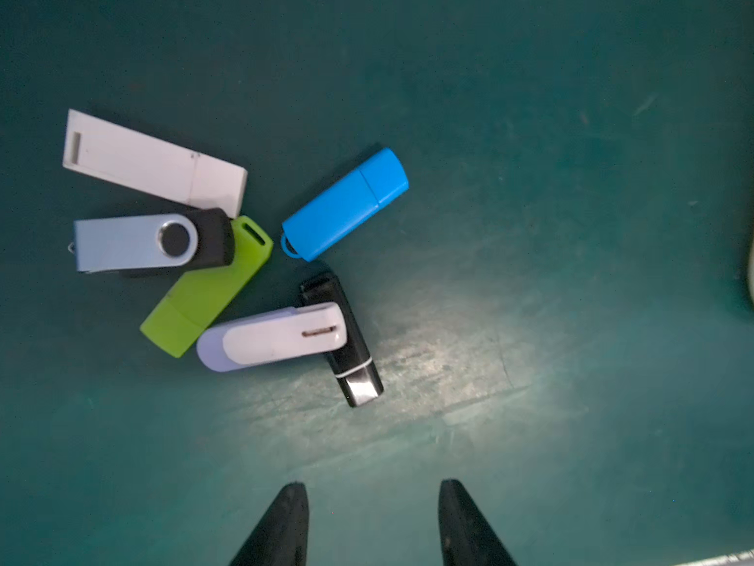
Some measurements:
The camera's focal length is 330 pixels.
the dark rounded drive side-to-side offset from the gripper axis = 7.0 cm to the left
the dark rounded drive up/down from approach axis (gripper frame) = 5.2 cm up
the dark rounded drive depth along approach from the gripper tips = 4.6 cm
